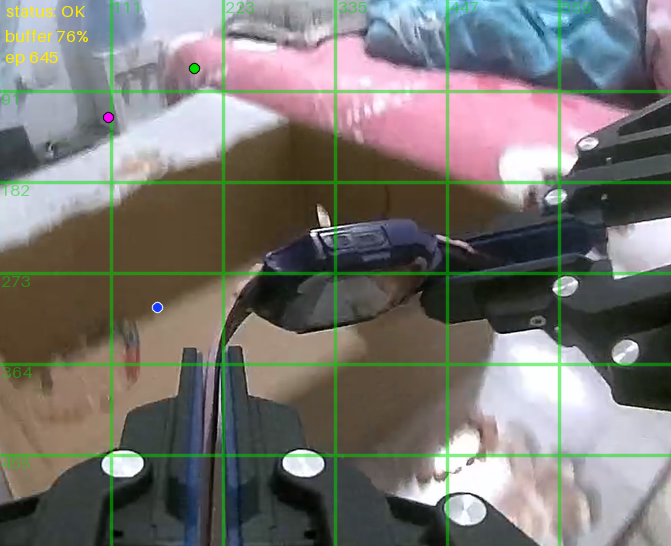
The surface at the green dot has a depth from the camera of 89.5 cm.
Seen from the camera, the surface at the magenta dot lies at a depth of 199.1 cm.
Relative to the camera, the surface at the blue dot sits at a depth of 40.0 cm.
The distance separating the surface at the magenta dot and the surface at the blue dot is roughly 191.4 cm.
